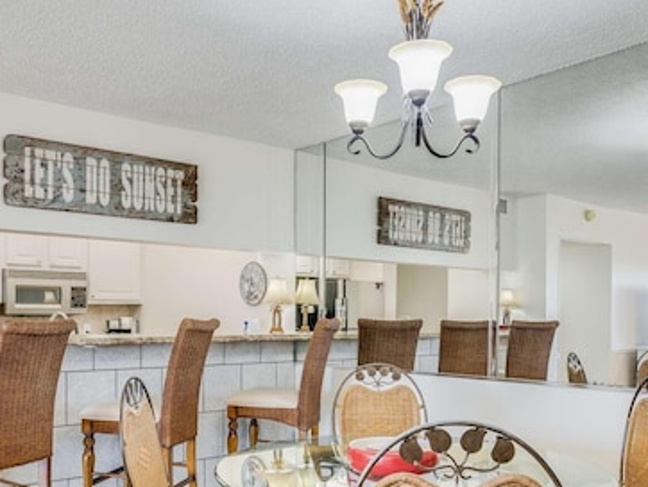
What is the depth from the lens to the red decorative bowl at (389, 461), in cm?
189.2
